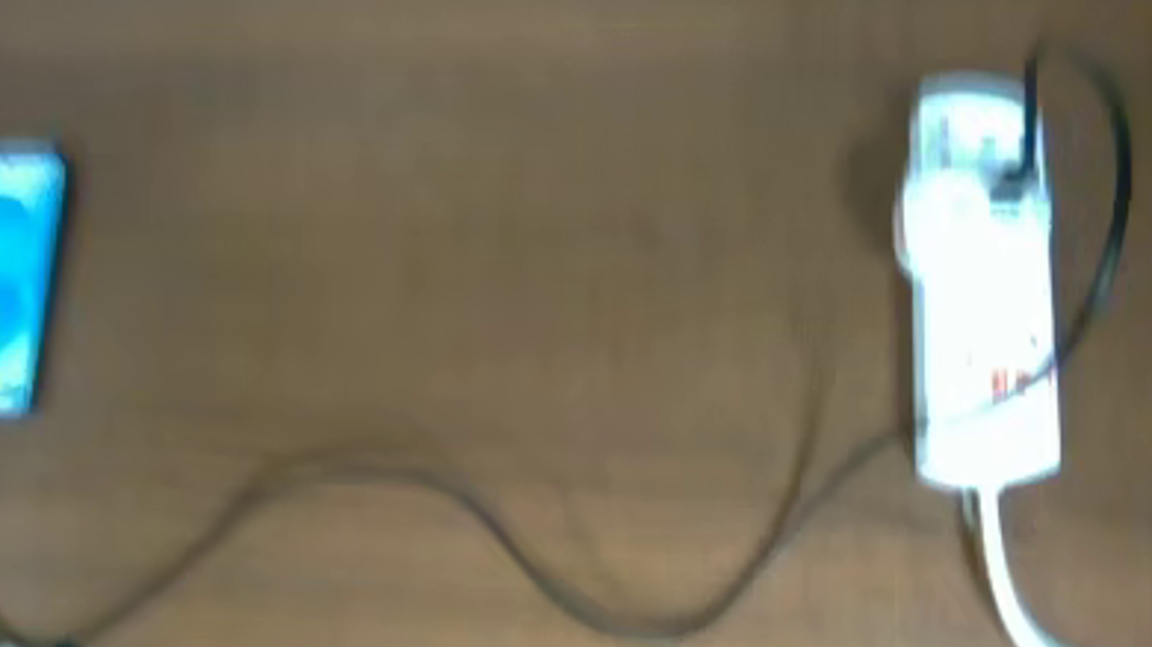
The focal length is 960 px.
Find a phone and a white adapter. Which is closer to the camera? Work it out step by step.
Phone: pixel (4, 178), depth ≈ 56.8 cm
White adapter: pixel (973, 196), depth ≈ 46.3 cm
Compare the depths: 46.3 < 56.8
Closer: white adapter
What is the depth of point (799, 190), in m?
0.534
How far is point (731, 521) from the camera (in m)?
0.486
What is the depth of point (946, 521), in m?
0.478
